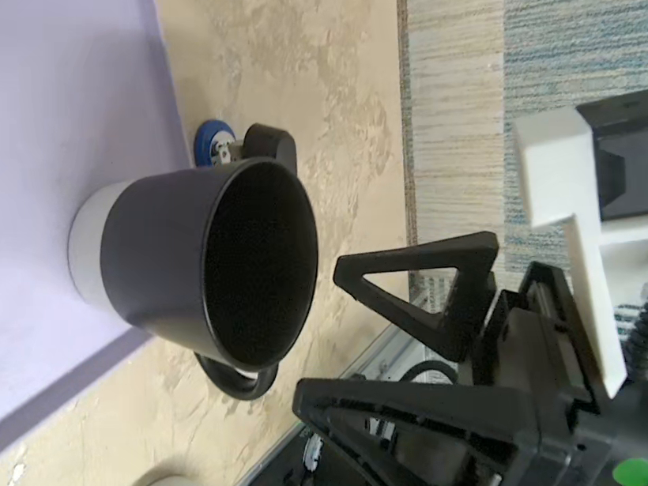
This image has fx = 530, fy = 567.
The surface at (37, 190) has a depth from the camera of twenty-four centimetres.
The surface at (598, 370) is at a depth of twenty centimetres.
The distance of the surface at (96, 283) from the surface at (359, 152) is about thirty-five centimetres.
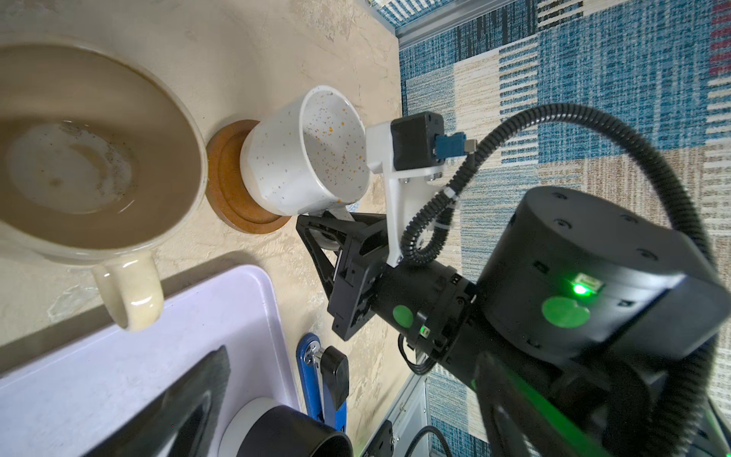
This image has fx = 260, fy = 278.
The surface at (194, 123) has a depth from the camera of fourteen centimetres.
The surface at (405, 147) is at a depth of sixteen centimetres.
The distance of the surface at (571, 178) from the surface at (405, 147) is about forty-six centimetres.
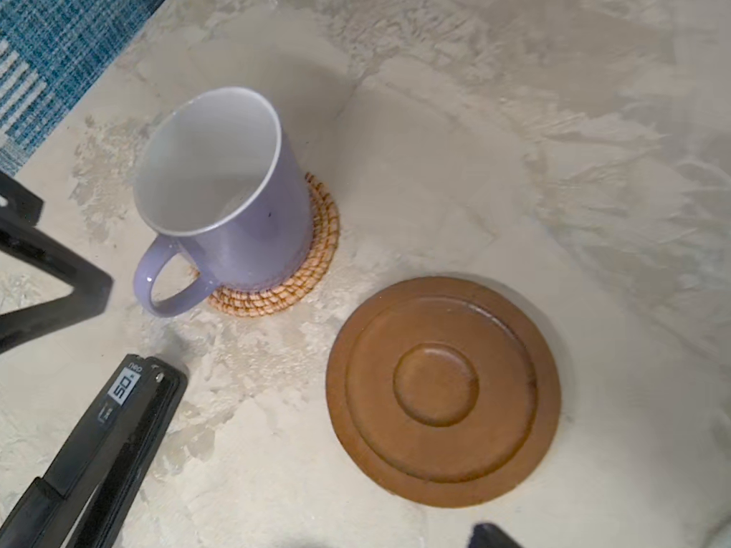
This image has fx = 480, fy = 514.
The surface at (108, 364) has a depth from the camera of thirty-one centimetres.
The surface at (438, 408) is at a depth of twenty-six centimetres.
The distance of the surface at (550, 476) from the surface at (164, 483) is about twenty centimetres.
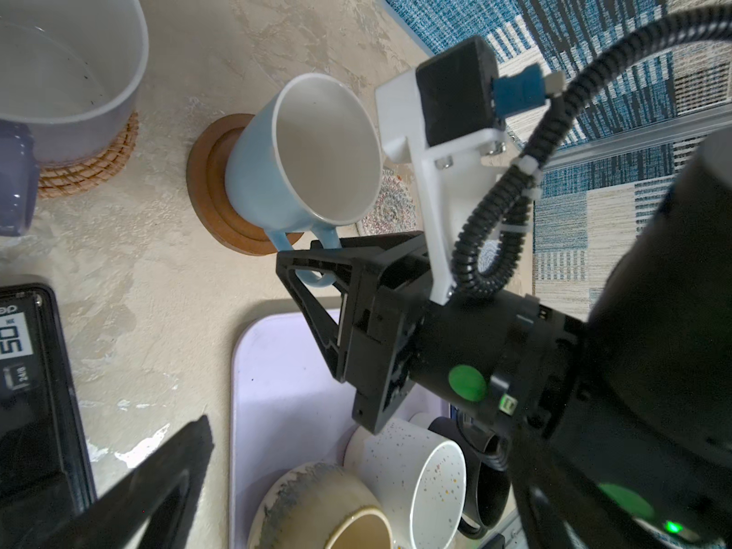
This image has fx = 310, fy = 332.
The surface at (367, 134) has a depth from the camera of twenty centimetres.
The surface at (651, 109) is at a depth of sixty centimetres.
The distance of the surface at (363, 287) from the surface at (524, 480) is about eight centimetres.
